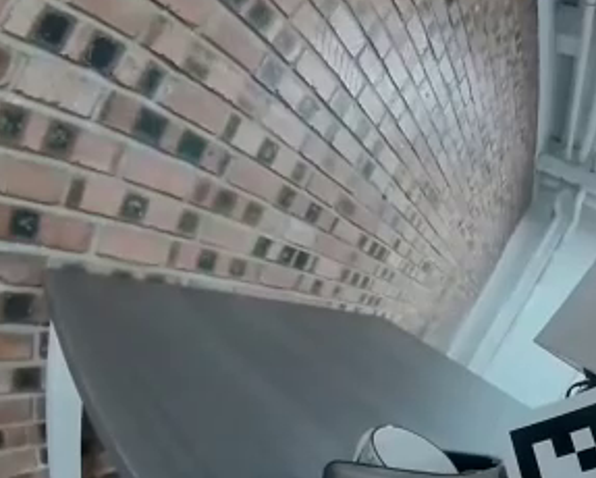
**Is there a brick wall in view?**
Yes, there is.

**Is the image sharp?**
No, it looks soft and slightly blurry.

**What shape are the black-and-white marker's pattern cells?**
Square

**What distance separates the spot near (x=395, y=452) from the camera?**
It's about 0.182 metres away.

